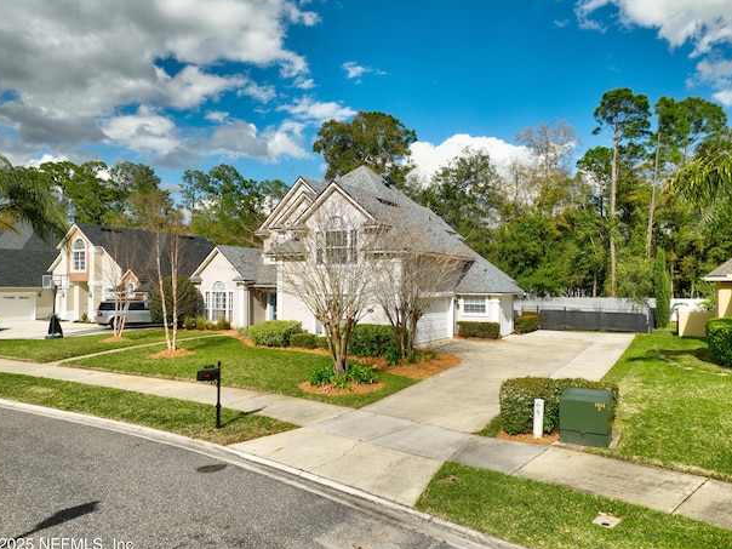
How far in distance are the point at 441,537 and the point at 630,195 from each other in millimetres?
46749

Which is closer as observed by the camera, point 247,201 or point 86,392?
point 86,392

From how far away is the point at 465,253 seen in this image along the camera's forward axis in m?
28.1

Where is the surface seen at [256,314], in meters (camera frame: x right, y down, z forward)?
(-6.79, 2.48, 28.97)

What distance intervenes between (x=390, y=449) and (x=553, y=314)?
2630 centimetres

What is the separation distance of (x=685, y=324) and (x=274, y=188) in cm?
4459

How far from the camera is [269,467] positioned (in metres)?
8.29

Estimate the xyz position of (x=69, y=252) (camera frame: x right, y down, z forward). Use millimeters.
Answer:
(-23312, -1710, 37025)

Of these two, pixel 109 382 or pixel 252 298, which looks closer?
pixel 109 382

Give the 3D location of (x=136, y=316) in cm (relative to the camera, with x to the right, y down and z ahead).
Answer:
(-1534, 284, 3133)

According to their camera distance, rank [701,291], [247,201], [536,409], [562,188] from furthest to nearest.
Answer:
[247,201], [562,188], [701,291], [536,409]

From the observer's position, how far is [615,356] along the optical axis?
2005 cm

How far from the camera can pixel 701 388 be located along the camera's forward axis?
1278 centimetres

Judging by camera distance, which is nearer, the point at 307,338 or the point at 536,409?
the point at 536,409

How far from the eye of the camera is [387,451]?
9.00 metres

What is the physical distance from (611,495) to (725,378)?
10.1 metres

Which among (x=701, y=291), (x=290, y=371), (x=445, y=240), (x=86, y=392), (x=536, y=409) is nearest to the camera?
(x=536, y=409)

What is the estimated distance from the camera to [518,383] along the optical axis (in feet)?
33.3

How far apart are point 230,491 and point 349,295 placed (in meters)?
7.73

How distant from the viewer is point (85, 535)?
230 inches

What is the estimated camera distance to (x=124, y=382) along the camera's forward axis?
15.4 m

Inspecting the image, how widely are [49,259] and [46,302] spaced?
4.11m

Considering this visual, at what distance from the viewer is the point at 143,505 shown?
21.8ft
